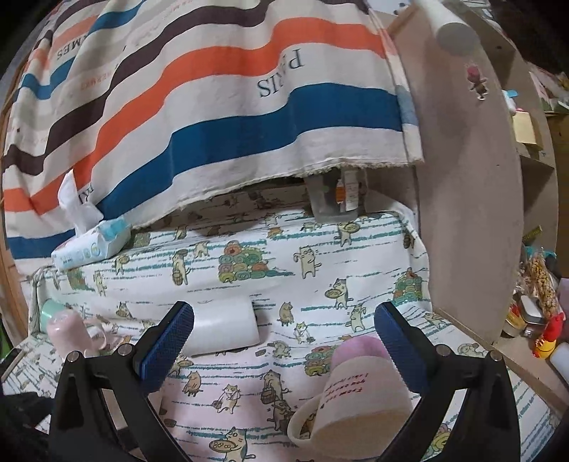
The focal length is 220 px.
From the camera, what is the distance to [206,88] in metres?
0.252

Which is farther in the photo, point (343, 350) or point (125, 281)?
point (125, 281)

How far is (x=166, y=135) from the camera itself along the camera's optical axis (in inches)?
11.52

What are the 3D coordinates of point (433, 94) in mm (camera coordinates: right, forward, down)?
(220, 210, -214)

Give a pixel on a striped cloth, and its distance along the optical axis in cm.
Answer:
(213, 106), 26.4 cm

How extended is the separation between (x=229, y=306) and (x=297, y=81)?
0.315m

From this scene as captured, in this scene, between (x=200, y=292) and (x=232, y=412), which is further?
(x=200, y=292)

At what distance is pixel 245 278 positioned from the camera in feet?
1.064

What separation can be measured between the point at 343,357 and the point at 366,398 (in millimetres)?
69

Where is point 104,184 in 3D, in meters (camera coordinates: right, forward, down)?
(-0.392, 0.345, -0.122)

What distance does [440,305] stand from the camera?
28.7 cm

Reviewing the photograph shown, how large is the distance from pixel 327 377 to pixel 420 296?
0.240 m

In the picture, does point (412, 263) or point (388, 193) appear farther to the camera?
point (388, 193)

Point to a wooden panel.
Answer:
(469, 177)

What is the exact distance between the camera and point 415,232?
0.313m

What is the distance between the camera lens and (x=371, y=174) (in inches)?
17.47

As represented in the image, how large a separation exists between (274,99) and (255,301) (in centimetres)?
33.3

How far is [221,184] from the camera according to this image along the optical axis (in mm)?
292

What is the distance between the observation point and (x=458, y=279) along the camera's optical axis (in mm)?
247
